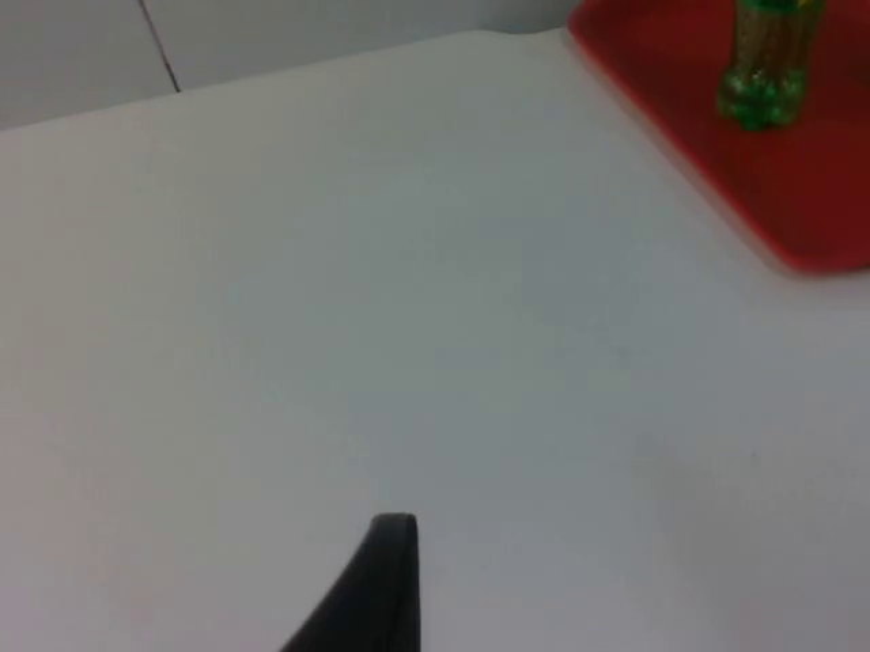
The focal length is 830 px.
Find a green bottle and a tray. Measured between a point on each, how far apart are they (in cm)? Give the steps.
Green bottle: at (763, 87), depth ≈ 59.6 cm
Tray: at (795, 182), depth ≈ 57.9 cm
Difference across the image ≈ 7.2 cm
Depth difference = 59.6 - 57.9 = 1.7 cm
Total distance = √(difference across the image² + depth difference²) = √(7.2² + 1.7²) = 7.4 cm
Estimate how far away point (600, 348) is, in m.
0.506
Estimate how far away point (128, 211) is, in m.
0.633
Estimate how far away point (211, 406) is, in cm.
50.4
